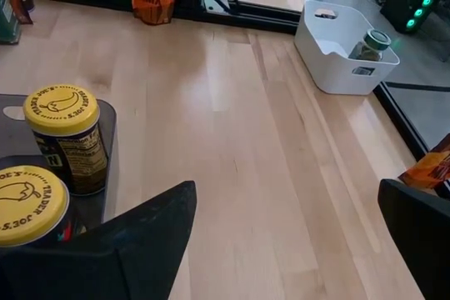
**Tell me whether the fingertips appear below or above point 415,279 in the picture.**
above

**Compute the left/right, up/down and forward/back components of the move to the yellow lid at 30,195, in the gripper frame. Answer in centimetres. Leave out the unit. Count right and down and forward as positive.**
[-15.0, 2.8, 4.7]

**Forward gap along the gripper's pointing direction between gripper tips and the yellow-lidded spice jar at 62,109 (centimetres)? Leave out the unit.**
10.6

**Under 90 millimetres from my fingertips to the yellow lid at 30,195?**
no

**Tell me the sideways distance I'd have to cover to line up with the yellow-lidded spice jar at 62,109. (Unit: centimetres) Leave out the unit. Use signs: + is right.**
-16.1

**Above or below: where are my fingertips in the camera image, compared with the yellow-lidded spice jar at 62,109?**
below

